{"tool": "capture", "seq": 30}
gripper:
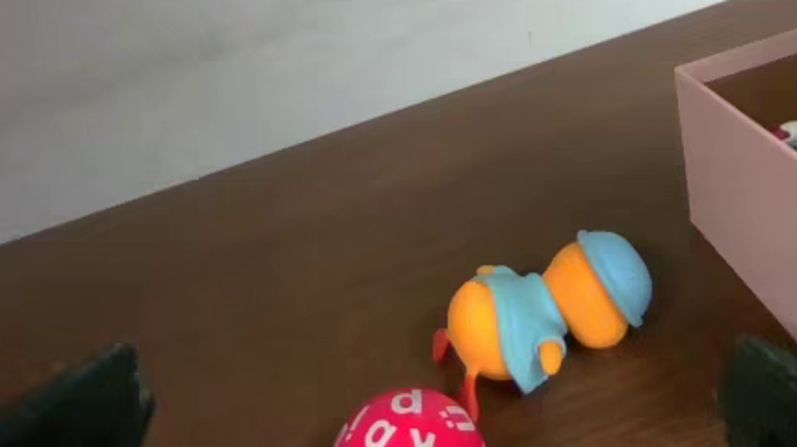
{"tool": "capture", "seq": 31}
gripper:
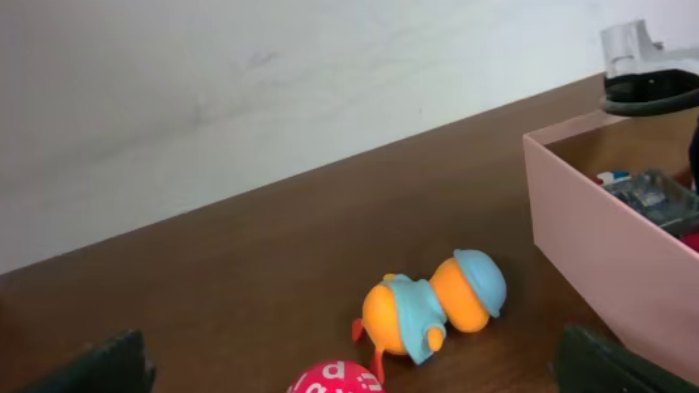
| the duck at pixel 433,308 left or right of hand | right |
